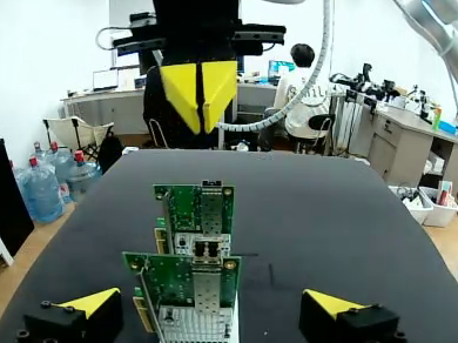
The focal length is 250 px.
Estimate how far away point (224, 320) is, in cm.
15.7
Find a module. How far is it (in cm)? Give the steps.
Position in the image: (187, 291)
Edge pixels: (137, 274), (240, 266)
Size in the image = sqrt((240 - 137)**2 + (274 - 266)**2) = 103 px
True size ~ 5.8 cm
Distance = focal length * true size / size in the image = 250 * 5.8 / 103 = 14.1 cm
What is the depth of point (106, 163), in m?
2.072
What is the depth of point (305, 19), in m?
2.133
